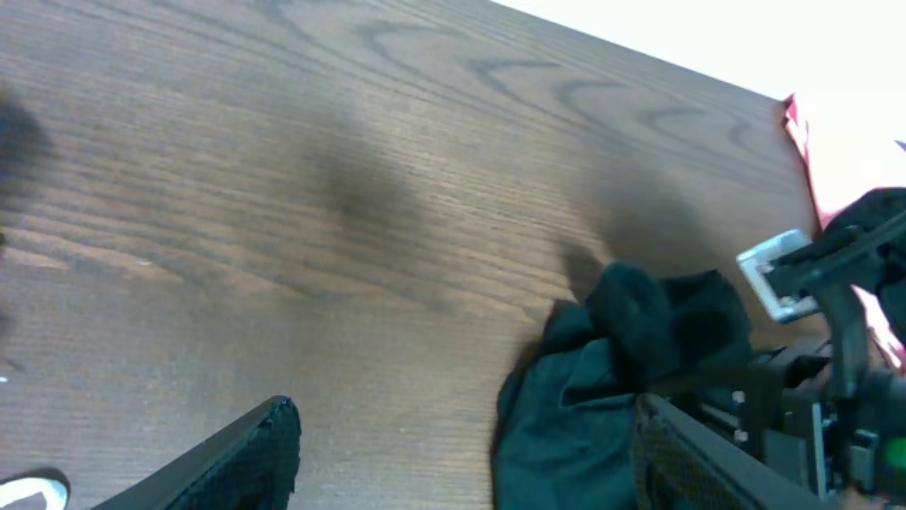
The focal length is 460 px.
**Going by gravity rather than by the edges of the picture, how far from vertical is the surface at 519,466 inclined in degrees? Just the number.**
83

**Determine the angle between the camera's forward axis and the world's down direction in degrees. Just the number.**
29

